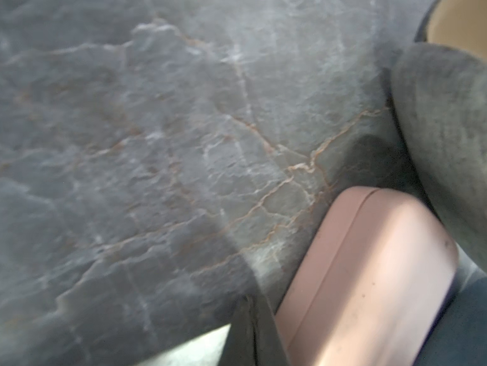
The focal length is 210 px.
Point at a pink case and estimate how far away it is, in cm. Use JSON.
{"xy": [370, 286], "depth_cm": 8.1}
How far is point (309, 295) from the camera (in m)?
0.092
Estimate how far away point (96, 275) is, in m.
0.072
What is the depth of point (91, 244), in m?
0.070
